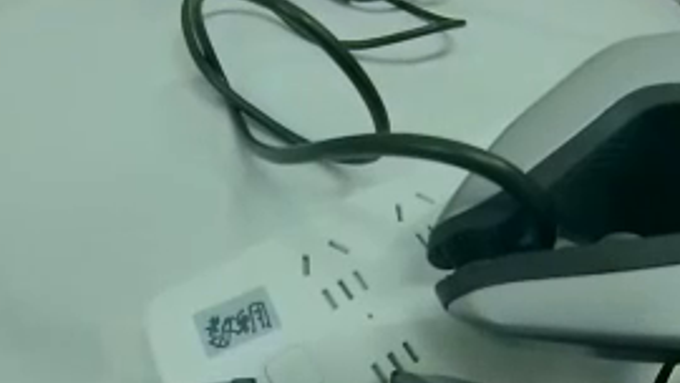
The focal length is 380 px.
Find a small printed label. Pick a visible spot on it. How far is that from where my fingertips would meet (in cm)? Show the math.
Where the fingertips would meet: pixel (348, 365), depth ≈ 11.0 cm
Small printed label: pixel (235, 328), depth ≈ 11.8 cm
Forward = object depth − fingertip depth = 11.8 − 11.0 = 0.8 cm
Right of the fingertips ≈ -3.6 cm
Down from the fingertips ≈ -0.9 cm
Total distance = √(forward² + right² + down²) = √(0.8² + (-3.6)² + (-0.9)²) = 3.8 cm
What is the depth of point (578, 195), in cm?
9.7
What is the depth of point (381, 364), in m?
0.12
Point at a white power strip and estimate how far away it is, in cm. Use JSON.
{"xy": [285, 318], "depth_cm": 12.1}
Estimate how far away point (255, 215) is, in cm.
17.1
